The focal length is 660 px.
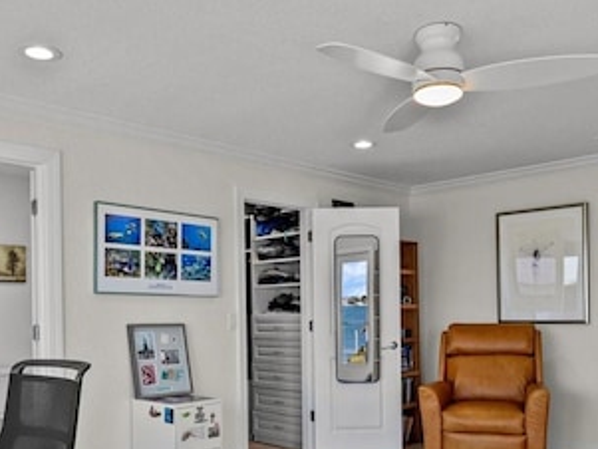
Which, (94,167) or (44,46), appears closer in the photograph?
(44,46)

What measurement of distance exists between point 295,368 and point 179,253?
179 centimetres

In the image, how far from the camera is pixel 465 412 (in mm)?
4327

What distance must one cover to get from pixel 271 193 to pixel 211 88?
62.3 inches

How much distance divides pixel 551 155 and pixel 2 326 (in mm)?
4377

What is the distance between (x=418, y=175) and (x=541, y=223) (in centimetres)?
107

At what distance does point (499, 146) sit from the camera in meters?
4.70

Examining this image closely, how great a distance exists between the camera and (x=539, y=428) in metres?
4.14

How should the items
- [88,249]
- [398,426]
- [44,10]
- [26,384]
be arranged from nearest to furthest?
[26,384], [44,10], [88,249], [398,426]

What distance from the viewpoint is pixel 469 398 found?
478cm

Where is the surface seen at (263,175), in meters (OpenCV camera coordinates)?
(-0.27, -0.33, 4.89)

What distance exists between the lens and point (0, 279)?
5.13 meters

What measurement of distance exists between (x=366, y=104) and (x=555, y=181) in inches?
91.6

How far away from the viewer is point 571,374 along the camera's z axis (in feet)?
16.7

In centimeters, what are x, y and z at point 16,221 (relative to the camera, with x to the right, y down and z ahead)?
(-226, -1, 528)

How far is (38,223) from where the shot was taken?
3.67 metres

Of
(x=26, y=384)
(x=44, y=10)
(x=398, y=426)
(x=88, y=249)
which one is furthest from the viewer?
(x=398, y=426)

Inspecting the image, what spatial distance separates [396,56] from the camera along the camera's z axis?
3.02 m

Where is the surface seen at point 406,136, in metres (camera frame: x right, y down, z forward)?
(0.69, -0.55, 4.42)

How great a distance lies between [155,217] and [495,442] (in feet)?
8.62

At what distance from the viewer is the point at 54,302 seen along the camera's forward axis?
3605 mm

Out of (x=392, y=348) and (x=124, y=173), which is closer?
(x=124, y=173)

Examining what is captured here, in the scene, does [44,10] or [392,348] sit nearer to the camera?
[44,10]
